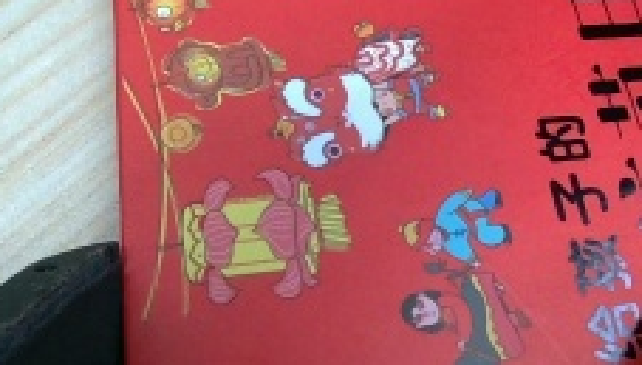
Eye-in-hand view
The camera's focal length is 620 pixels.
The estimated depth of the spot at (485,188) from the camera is 0.094 meters.
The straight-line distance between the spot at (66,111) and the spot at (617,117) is 0.097 meters.
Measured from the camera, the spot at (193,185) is 0.092 meters away.
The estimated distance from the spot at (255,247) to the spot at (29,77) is 0.060 meters.
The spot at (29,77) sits 0.118 meters from the camera.
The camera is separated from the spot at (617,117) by 0.100 meters.
